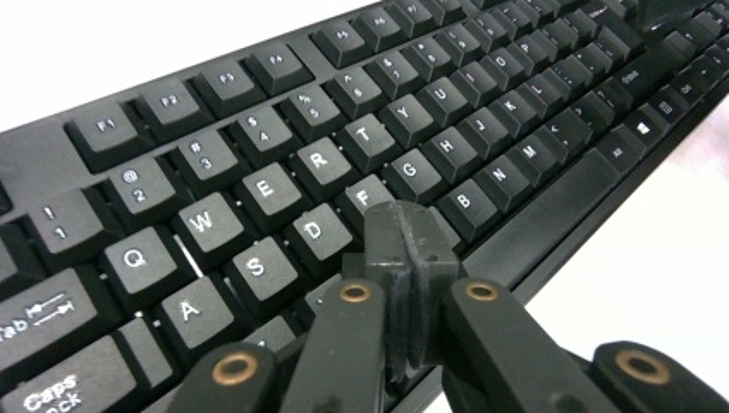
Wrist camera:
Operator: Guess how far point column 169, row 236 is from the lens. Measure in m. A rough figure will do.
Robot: 0.10 m.
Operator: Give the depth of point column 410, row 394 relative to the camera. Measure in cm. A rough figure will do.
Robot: 8 cm.
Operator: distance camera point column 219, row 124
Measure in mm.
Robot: 117 mm.
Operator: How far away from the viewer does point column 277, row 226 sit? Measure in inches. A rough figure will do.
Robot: 4 in.
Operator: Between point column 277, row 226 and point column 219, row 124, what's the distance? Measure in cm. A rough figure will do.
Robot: 4 cm.
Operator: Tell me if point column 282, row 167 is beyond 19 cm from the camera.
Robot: No.
